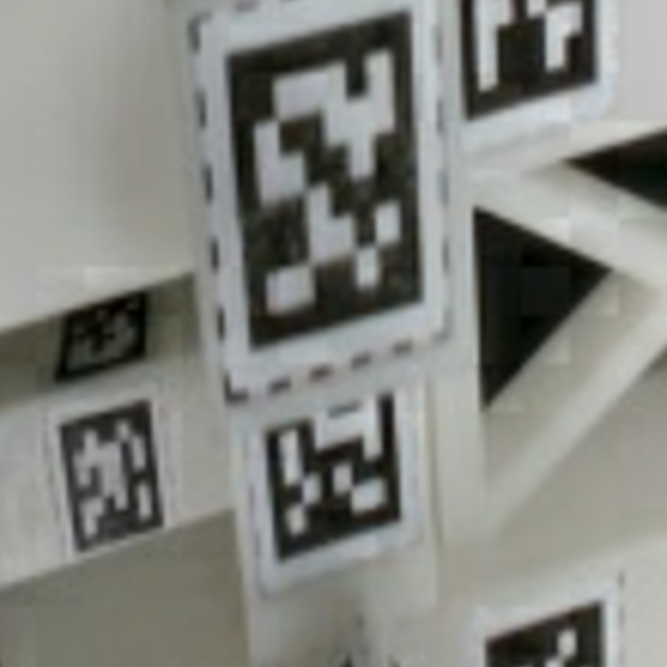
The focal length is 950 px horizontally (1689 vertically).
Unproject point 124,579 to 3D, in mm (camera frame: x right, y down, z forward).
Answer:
(-37, 24, 172)

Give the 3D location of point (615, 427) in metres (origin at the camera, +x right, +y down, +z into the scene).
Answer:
(0.053, 0.010, 0.182)

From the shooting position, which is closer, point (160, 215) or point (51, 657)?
point (160, 215)

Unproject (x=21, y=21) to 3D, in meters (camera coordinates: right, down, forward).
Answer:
(-0.041, -0.023, 0.124)

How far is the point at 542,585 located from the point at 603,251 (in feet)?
0.112

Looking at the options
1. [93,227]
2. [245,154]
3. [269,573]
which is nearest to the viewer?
[245,154]

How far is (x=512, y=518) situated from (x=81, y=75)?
0.287 feet

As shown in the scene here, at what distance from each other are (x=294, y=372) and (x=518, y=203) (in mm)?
55

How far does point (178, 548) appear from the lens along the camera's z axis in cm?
17.4

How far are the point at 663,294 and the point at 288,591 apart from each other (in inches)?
2.75

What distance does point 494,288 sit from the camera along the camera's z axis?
25.7cm

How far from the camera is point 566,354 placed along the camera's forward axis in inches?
6.68

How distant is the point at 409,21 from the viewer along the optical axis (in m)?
0.106

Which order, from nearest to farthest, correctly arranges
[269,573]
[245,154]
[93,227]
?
[245,154]
[93,227]
[269,573]

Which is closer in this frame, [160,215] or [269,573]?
[160,215]

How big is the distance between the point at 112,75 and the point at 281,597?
5.8 centimetres

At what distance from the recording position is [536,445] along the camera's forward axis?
0.550 ft

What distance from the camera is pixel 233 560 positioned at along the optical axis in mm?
172

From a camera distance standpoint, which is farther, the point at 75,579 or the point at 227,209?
the point at 75,579

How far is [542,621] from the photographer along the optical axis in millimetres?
170

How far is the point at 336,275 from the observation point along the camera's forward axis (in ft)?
0.366

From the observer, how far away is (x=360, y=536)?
16.0 centimetres
